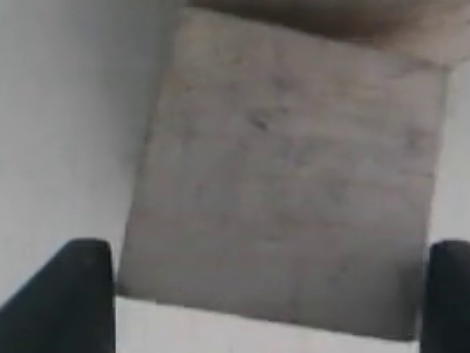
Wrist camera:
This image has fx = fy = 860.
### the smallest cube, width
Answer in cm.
3.8 cm

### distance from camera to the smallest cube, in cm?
11.0 cm

